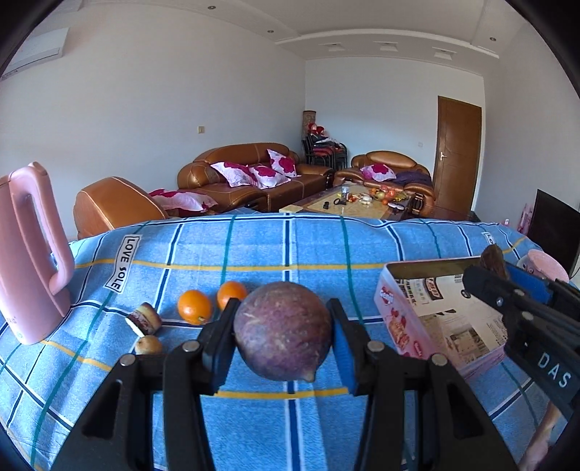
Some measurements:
Prompt: Tell me how far it is between the round purple passion fruit at (283, 330) and the spot at (346, 113).
Options: 6.9 feet | 14.6 feet
Response: 14.6 feet

Prompt: The small yellow-brown fruit at (147, 344) is how far from the camera?
Options: 0.5 feet | 1.3 feet | 0.8 feet | 2.1 feet
Response: 0.5 feet

Prompt: Quick sanity check: the round purple passion fruit at (283, 330) more than 0.6 feet out from the camera?
Options: No | Yes
Response: No

